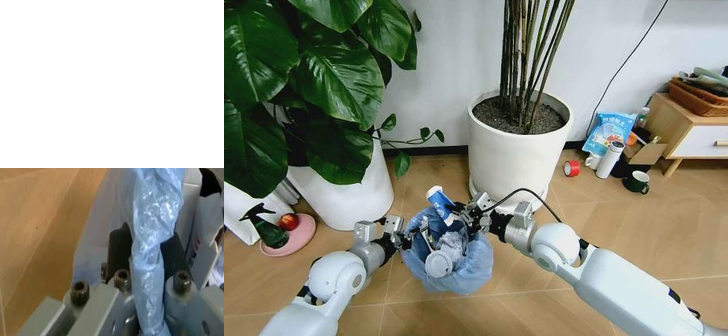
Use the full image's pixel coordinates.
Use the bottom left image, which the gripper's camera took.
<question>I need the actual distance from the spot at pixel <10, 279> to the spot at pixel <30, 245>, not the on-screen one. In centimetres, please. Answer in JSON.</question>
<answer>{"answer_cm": 5.7}</answer>
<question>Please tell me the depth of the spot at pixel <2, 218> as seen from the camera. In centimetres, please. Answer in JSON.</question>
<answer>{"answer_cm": 42.7}</answer>
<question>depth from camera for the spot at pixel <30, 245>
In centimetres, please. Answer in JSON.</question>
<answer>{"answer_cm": 41.8}</answer>
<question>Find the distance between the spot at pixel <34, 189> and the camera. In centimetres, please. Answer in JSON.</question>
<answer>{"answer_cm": 45.4}</answer>
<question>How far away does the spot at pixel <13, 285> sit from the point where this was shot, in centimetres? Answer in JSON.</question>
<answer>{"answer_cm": 39.4}</answer>
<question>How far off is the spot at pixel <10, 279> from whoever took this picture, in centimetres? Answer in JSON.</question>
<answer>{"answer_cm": 39.7}</answer>
